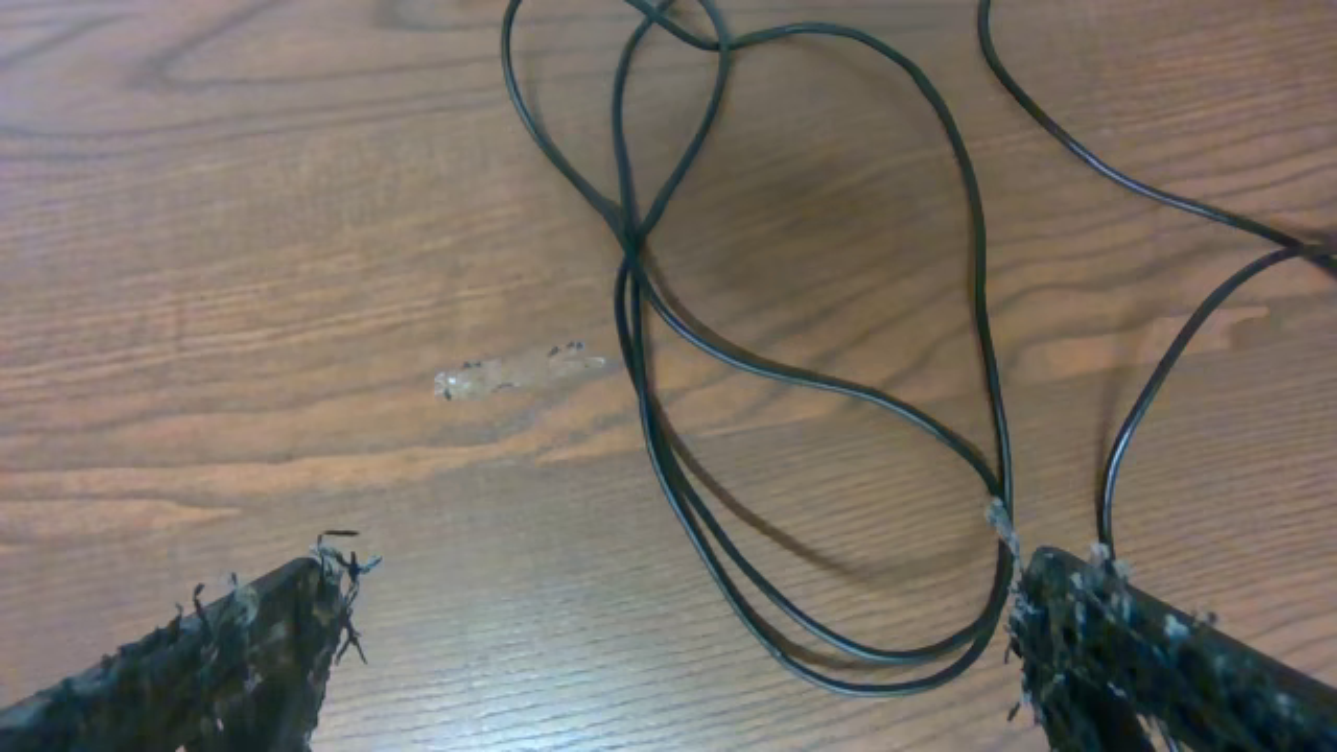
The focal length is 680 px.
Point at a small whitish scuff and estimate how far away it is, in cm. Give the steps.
Location: (540, 366)
Edge pixels: (436, 387), (596, 356)
Size in the image = sqrt((596 - 436)^2 + (387 - 356)^2) = 163 px
True size: about 7.8 cm
Depth = focal length * true size / size in the image = 680 * 7.8 / 163 = 32.5 cm
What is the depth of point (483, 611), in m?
0.30
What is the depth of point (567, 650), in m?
0.29
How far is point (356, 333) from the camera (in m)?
0.33
